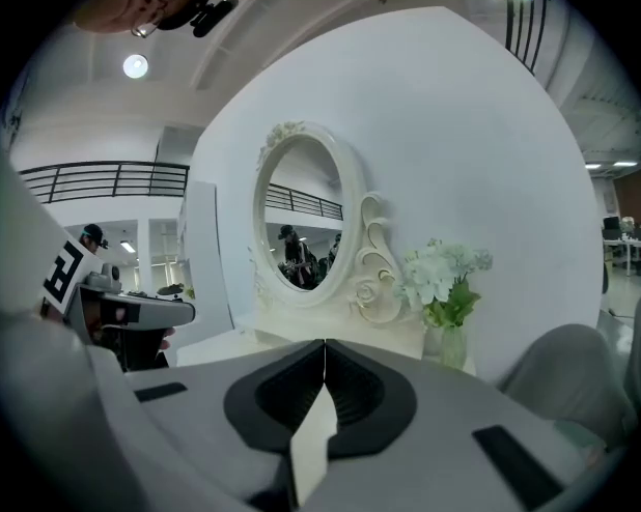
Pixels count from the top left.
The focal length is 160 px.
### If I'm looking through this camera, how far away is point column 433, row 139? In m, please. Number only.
0.272

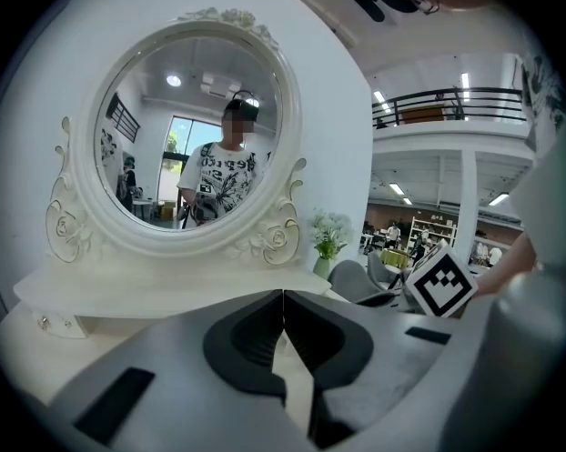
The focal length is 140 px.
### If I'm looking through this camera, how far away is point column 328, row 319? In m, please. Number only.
0.062

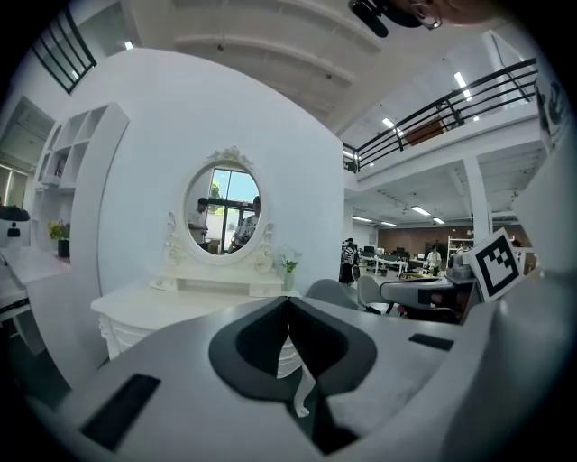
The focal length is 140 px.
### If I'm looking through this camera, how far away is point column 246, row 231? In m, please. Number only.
0.821

